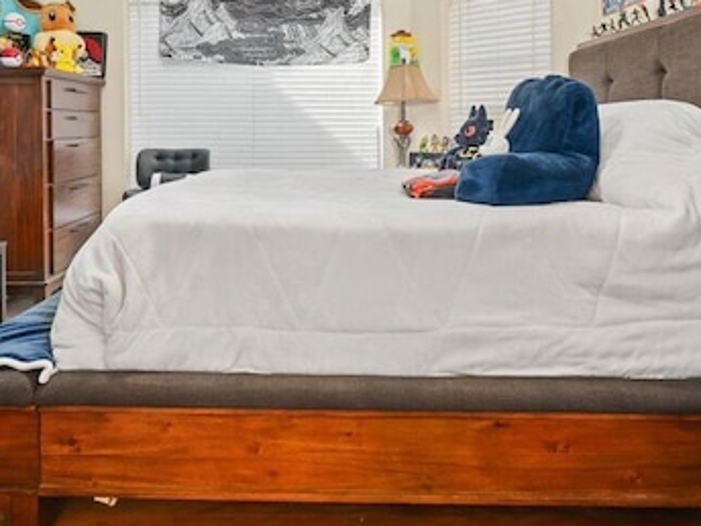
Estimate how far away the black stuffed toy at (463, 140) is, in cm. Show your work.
Edges: (483, 104), (446, 168)
True size ≈ 32.9 cm
Size in the image = sqrt((483 - 446)^2 + (168 - 104)^2) = 74 px
Focal length ≈ 700 px
Depth = focal length * true size / size in the image = 700 * 32.9 / 74 = 311.2 cm
